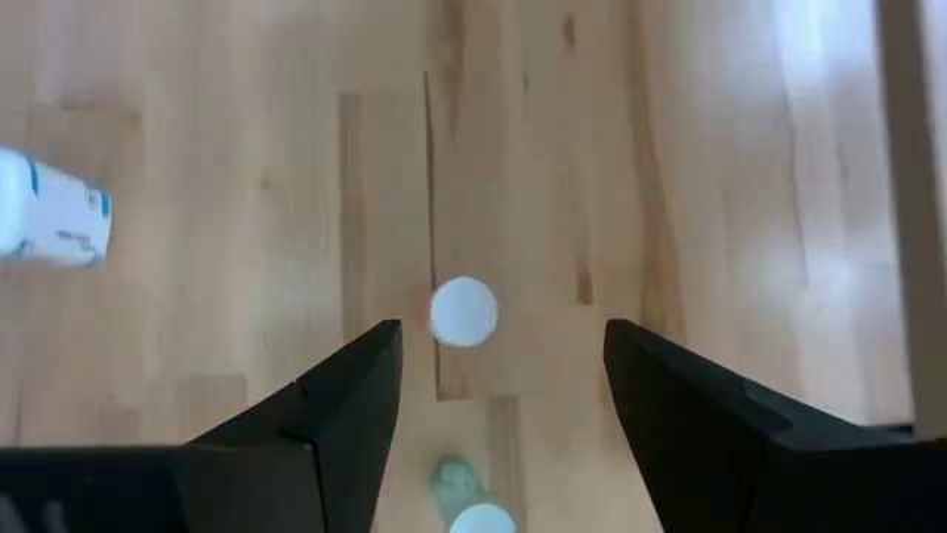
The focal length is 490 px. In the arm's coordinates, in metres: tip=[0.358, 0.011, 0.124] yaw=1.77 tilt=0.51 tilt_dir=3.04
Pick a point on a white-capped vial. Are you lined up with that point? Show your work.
White-capped vial: pixel (465, 313)
Where the gripper would land: (465, 340)
Offset right in the picture ≈ 0.000 m
Offset up in the picture ≈ 0.010 m
Picture right, in the arm's axes = (cos(yaw), sin(yaw)) = (cos(1.77), sin(1.77)) = (-0.198, 0.980)
Picture up, in the arm's axes = (-sin(yaw), cos(yaw)) = (-0.980, -0.198)
Move = offset right × picture right + offset up × picture up = 0.000 × (-0.198, 0.980) + 0.010 × (-0.980, -0.198) = (-0.010, -0.002) m
New position = tip + move = (0.358, 0.011) + (-0.010, -0.002) = (0.348, 0.009) m
Length of the move = √((-0.010)² + (-0.002)²) = 0.010 m
Lined up (within 0.02 m)? 0.010 < 0.02, so yes
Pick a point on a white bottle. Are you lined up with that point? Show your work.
White bottle: pixel (54, 212)
Where the gripper would land: (465, 340)
Offset right in the picture ≈ -0.149 m
Offset up in the picture ≈ 0.045 m
Picture right, in the arm's axes = (cos(yaw), sin(yaw)) = (cos(1.77), sin(1.77)) = (-0.198, 0.980)
Picture up, in the arm's axes = (-sin(yaw), cos(yaw)) = (-0.980, -0.198)
Move = offset right × picture right + offset up × picture up = -0.149 × (-0.198, 0.980) + 0.045 × (-0.980, -0.198) = (-0.015, -0.155) m
New position = tip + move = (0.358, 0.011) + (-0.015, -0.155) = (0.343, -0.144) m
Length of the move = √((-0.015)² + (-0.155)²) = 0.156 m
Lined up (within 0.02 m)? 0.156 ≥ 0.02, so no
